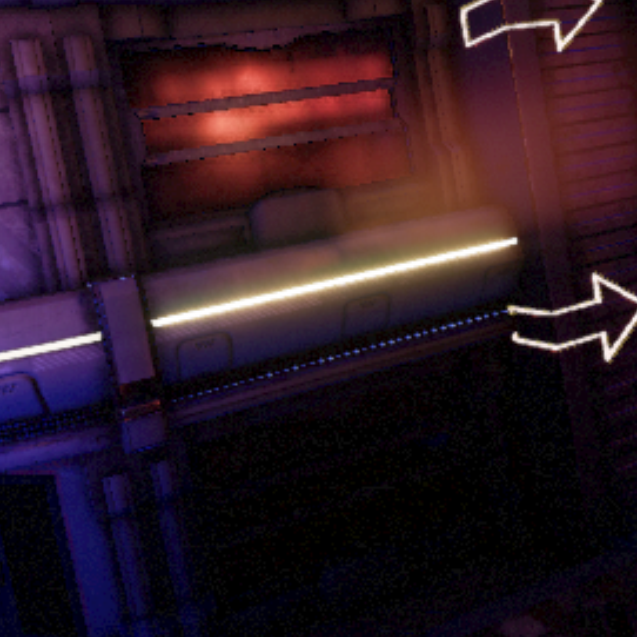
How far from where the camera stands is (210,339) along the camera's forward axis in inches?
314

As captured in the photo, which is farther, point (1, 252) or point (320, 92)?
point (320, 92)

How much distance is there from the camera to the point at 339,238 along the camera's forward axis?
865 cm

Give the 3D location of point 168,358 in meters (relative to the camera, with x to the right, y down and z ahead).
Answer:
(-1.53, 0.37, 7.87)

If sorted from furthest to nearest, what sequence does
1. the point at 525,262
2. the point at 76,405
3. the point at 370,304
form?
the point at 525,262, the point at 370,304, the point at 76,405

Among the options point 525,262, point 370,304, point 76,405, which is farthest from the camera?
point 525,262

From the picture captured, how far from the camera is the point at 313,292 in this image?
8.33 m

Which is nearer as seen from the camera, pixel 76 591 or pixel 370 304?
pixel 370 304

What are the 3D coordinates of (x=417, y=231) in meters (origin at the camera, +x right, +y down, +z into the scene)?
(1.19, -1.07, 8.85)

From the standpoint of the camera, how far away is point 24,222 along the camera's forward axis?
26.8 ft

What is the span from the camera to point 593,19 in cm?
910

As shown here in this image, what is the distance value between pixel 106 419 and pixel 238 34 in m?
4.73

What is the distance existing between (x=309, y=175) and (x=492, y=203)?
239 cm

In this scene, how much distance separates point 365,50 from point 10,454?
20.9ft

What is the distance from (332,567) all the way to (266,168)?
5.10 meters

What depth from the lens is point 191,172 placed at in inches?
353

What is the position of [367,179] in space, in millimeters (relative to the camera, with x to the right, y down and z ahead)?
(668, -1867, 9756)

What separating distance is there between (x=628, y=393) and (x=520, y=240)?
2.51m

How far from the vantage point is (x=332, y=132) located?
9449mm

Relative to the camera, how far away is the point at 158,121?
8.76 metres

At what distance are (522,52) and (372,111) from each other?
2.09 meters

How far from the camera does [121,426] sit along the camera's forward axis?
25.7 feet

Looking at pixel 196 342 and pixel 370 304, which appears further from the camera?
pixel 370 304
